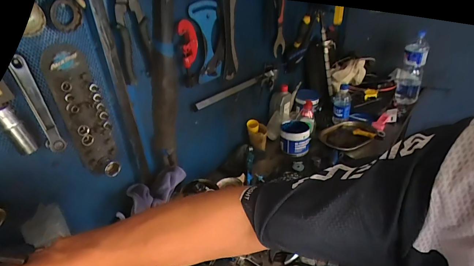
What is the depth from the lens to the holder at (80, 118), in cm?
52.1
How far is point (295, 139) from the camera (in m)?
0.95
